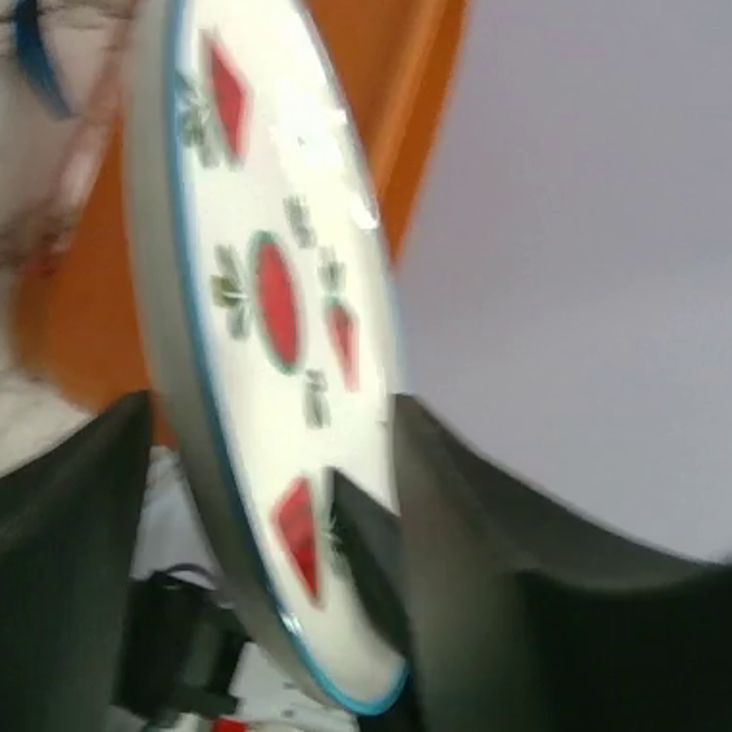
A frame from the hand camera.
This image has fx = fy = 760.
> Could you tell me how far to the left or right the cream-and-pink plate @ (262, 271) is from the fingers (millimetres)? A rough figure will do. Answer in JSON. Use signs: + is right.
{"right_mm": -5}
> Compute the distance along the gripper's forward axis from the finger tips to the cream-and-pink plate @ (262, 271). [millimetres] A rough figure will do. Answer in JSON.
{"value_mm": 59}
